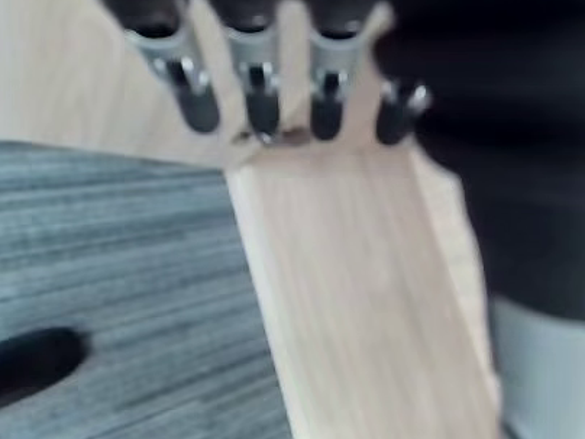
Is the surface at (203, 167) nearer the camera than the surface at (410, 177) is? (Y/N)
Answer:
Y.
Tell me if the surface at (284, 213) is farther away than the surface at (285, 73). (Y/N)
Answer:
Y.
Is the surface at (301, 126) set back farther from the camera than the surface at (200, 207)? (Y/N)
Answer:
N.
